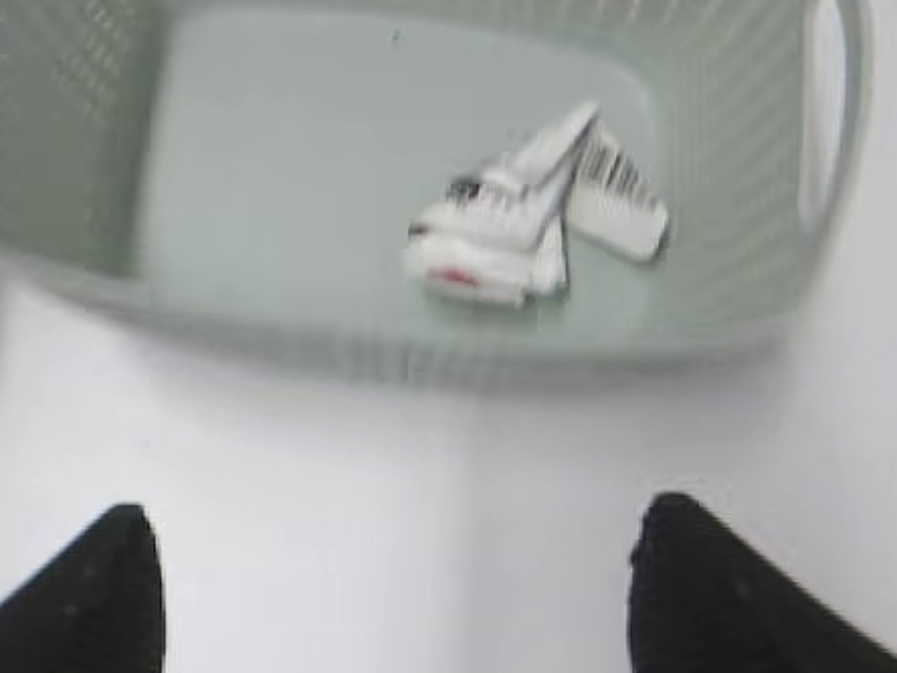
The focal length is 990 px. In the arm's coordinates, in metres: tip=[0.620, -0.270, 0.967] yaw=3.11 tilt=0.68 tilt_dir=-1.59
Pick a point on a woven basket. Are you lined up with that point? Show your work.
Woven basket: at (348, 330)
Spot straight below the gripper: (398, 612)
Offset right in the image ≈ -0.011 m
Offset up in the image ≈ 0.059 m
Image right, in the arm's axes = (cos(yaw), sin(yaw)) = (cos(3.11), sin(3.11)) = (-1.000, 0.032)
Image up, in the arm's axes = (-sin(yaw), cos(yaw)) = (-0.032, -1.000)
Move = offset right * image right + offset up * image up = -0.011 * (-1.000, 0.032) + 0.059 * (-0.032, -1.000) = (0.009, -0.059) m
Goal = tip + move = (0.620, -0.270) + (0.009, -0.059) = (0.629, -0.329) m
Distance to move = sqrt(0.009^2 + (-0.059)^2) = 0.060 m
Lined up (within 0.02 m)? 0.060 >= 0.02, so no
